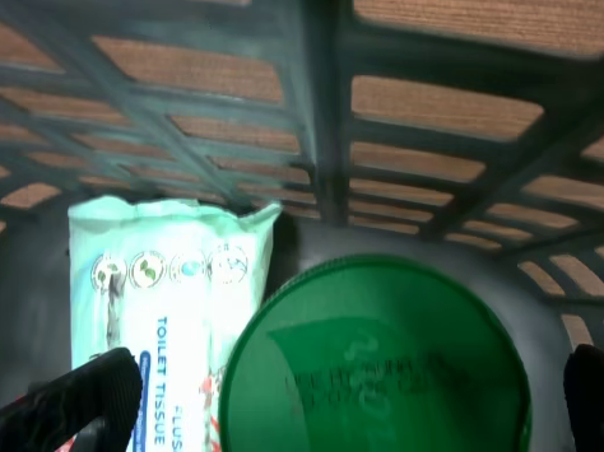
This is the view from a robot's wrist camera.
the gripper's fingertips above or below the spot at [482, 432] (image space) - Above.
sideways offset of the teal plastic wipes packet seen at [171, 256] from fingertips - Left: 6.4 cm.
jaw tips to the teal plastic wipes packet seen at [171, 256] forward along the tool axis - 5.4 cm.
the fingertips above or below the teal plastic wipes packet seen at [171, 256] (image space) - Below.
